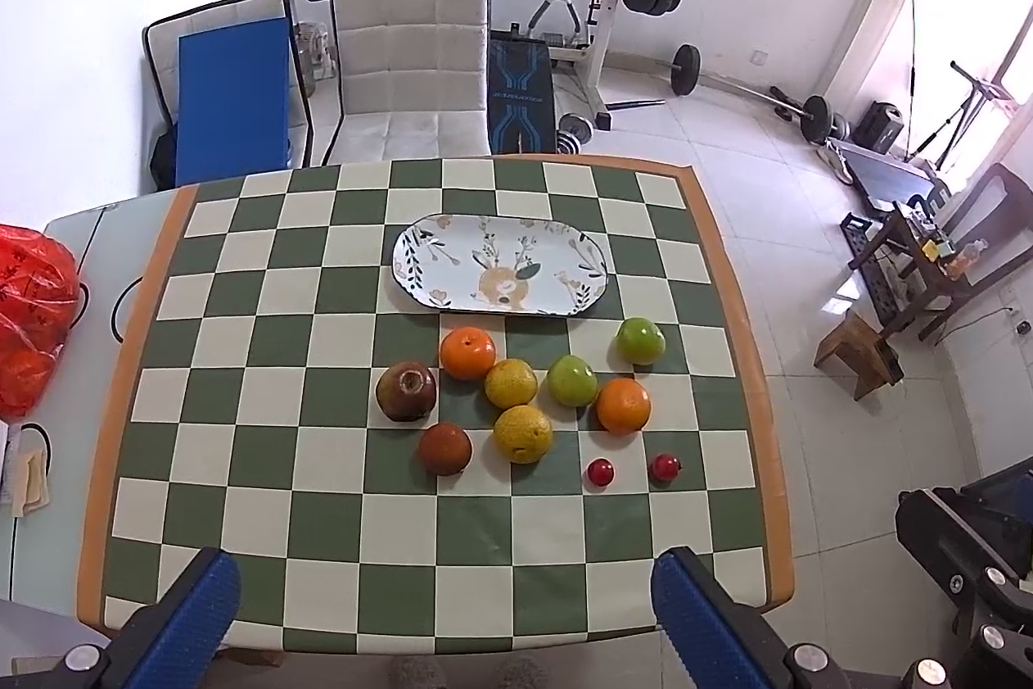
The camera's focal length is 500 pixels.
Operator: How long is it, the oval flower-patterned plate at x=432, y=241?
Options: 485 millimetres | 287 millimetres | 819 millimetres
Robot: 287 millimetres
